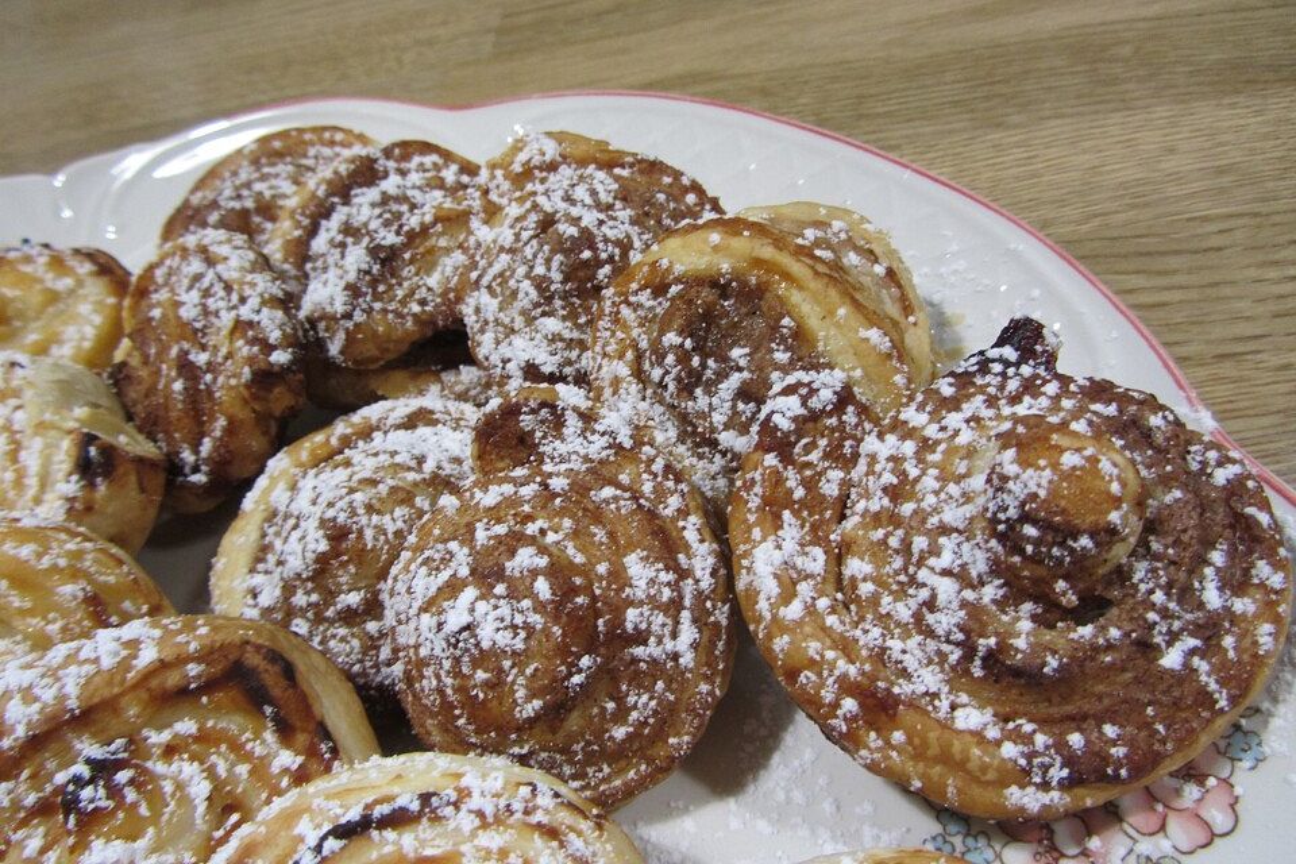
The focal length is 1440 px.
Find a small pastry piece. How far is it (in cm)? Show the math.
Position in the image: (566, 602)
Endpoints: (537, 392), (594, 801)
Apparent size = √((594 - 537)² + (801 - 392)²) = 413 px
Real size ≈ 6.0 cm
Distance = focal length × real size / apparent size = 1440 × 6.0 / 413 = 20.9 cm
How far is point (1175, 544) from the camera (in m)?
0.19
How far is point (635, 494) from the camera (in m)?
0.21
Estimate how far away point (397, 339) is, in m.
0.26
